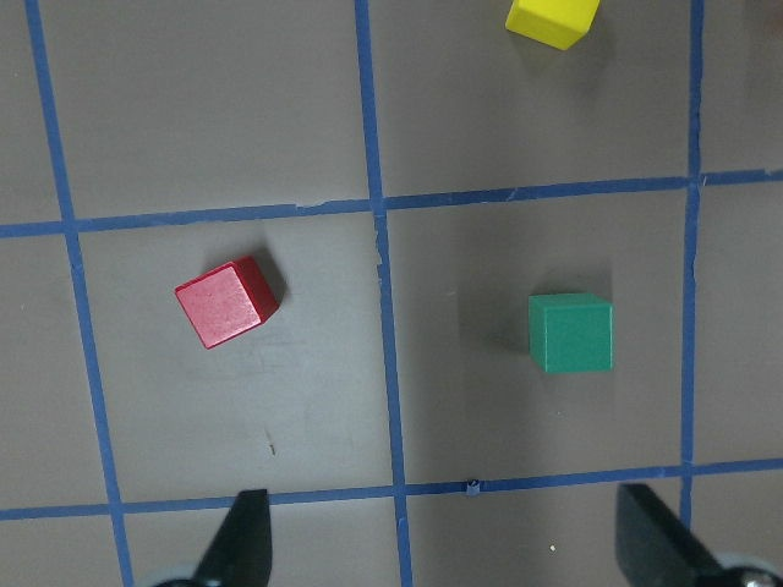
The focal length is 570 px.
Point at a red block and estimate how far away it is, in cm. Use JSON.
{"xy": [229, 300], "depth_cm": 39.9}
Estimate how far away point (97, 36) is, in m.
0.414
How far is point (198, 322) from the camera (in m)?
0.402
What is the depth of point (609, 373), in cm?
46.0
